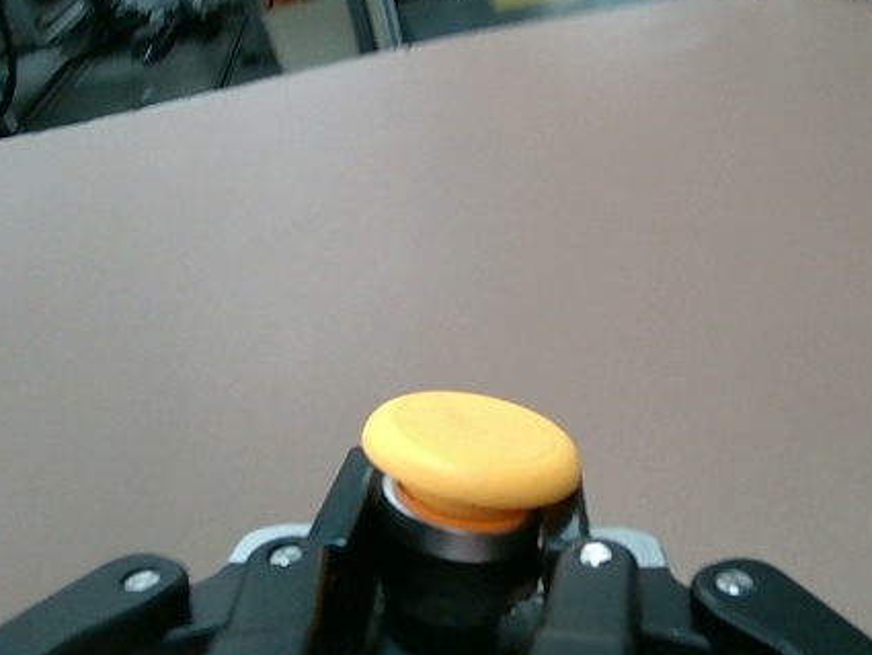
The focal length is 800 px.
the button width across: 36 mm
the button depth: 122 mm
